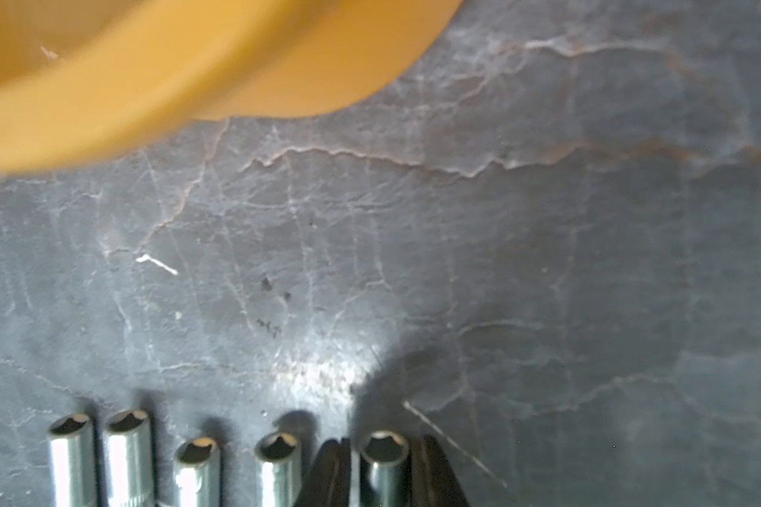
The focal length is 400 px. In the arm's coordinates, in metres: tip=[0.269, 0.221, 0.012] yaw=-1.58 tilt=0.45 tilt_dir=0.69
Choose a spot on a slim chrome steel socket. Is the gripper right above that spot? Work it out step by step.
Slim chrome steel socket: at (382, 505)
Spot straight below the gripper: (381, 458)
Error right in the picture ≈ 0.004 m
Error up in the picture ≈ 0.000 m
Picture right, in the arm's axes = (cos(yaw), sin(yaw)) = (cos(-1.58), sin(-1.58)) = (-0.009, -1.000)
Picture up, in the arm's axes = (-sin(yaw), cos(yaw)) = (1.000, -0.009)
Move = error right * picture right + error up * picture up = 0.004 * (-0.009, -1.000) + 0.000 * (1.000, -0.009) = (0.000, -0.004) m
Target = tip + move = (0.269, 0.221) + (0.000, -0.004) = (0.269, 0.217) m
Distance to move = sqrt(0.000^2 + (-0.004)^2) = 0.004 m
Lined up (within 0.02 m)? 0.004 < 0.02, so yes
